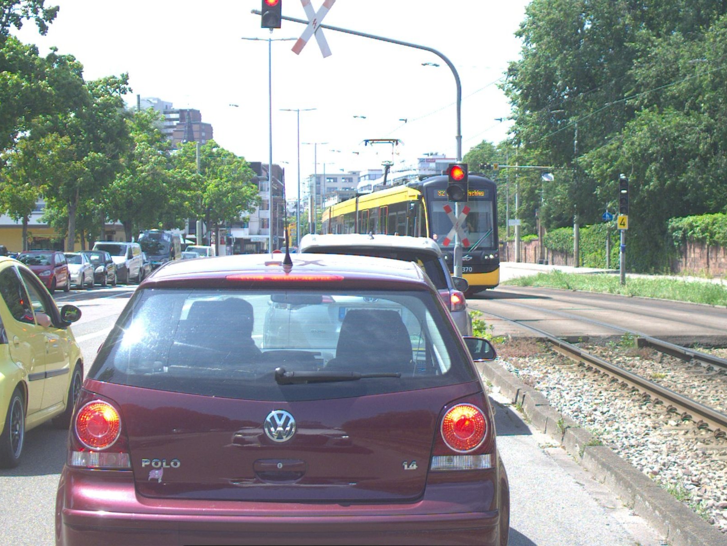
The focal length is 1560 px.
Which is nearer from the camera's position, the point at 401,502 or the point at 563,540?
the point at 401,502

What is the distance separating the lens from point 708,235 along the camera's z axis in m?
64.0

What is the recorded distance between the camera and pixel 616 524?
8.75m

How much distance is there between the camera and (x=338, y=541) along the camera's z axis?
5099 mm

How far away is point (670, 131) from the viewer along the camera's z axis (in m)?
67.4

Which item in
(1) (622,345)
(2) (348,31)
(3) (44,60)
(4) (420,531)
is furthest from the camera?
(3) (44,60)

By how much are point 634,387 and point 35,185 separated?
47022 mm

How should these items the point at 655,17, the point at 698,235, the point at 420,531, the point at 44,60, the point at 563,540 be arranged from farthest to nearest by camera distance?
the point at 655,17
the point at 698,235
the point at 44,60
the point at 563,540
the point at 420,531

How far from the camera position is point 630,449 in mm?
11788

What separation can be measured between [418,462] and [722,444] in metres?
7.70

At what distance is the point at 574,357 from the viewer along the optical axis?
21.9 meters

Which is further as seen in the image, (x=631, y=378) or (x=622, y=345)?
(x=622, y=345)

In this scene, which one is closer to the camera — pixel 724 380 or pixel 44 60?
pixel 724 380

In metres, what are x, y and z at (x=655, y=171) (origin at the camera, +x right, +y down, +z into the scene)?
(12.88, -4.46, 68.81)

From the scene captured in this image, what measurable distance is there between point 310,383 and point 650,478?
186 inches

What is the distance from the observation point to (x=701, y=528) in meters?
7.98

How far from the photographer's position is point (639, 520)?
9.08 metres

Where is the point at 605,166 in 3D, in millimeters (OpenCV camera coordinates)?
(10858, -4748, 70060)

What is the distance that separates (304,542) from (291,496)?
0.60ft

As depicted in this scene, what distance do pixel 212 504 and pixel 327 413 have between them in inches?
19.4

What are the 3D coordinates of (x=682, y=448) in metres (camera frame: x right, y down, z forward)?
(2.44, 1.33, 11.95)

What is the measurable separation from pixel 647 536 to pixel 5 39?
45.6 metres

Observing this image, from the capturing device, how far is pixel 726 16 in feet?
247
